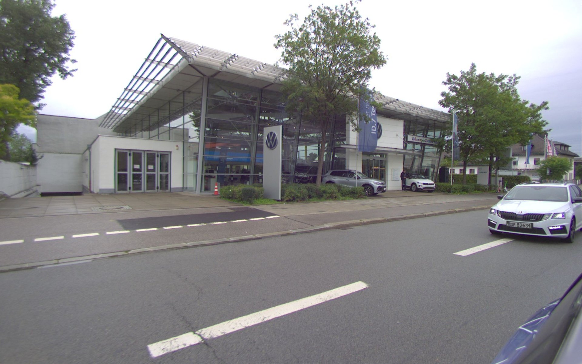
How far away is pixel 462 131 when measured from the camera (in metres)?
30.5

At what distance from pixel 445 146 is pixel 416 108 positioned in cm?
514

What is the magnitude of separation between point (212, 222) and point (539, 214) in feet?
29.1

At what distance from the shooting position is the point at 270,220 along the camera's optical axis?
33.0ft

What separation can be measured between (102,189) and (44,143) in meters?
27.9

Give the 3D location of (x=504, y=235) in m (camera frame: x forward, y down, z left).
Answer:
(8.06, 1.48, -5.84)

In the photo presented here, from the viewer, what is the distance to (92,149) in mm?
22010

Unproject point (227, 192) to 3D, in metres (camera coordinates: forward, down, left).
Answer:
(15.40, 0.67, 3.05)

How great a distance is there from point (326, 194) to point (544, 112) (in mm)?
25617

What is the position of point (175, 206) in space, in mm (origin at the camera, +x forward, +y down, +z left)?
(12416, 1106, 4614)

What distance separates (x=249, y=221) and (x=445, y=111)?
25.0 metres

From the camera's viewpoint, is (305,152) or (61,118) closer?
(61,118)

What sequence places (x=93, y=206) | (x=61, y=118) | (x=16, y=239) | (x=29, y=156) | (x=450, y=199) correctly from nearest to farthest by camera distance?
(x=16, y=239) → (x=93, y=206) → (x=450, y=199) → (x=29, y=156) → (x=61, y=118)

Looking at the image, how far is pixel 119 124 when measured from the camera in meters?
35.2

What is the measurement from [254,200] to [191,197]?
12.3 feet

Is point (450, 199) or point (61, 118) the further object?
point (61, 118)

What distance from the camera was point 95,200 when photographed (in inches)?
549

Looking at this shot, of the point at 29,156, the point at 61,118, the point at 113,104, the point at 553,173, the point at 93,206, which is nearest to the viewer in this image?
the point at 93,206

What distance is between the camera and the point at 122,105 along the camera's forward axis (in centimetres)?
2674

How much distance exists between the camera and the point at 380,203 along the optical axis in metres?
16.0

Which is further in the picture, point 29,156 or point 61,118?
point 61,118

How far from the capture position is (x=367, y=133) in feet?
61.7

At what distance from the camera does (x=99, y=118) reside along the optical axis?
4074 cm
